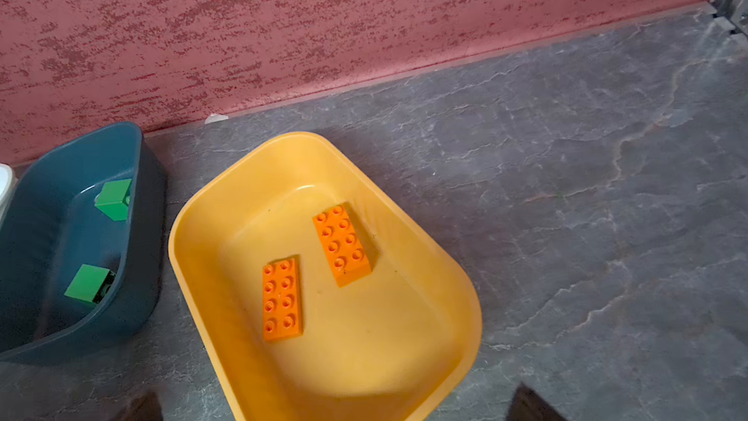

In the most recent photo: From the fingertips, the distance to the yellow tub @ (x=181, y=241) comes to 0.25 m.
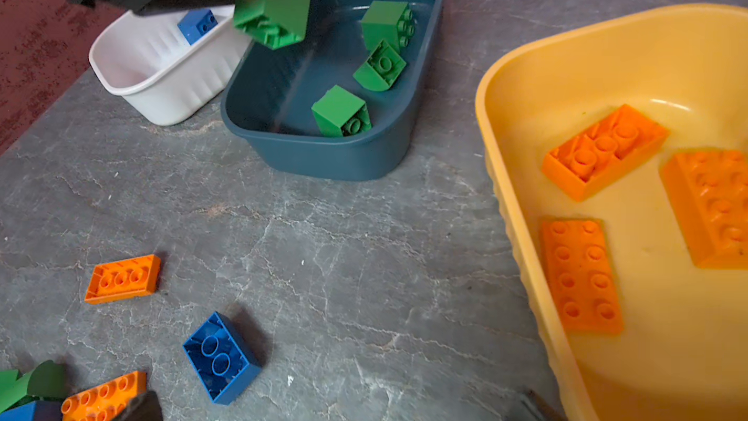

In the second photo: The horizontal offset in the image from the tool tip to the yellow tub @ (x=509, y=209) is 0.10 m right.
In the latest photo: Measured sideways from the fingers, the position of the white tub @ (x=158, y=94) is 0.17 m left.
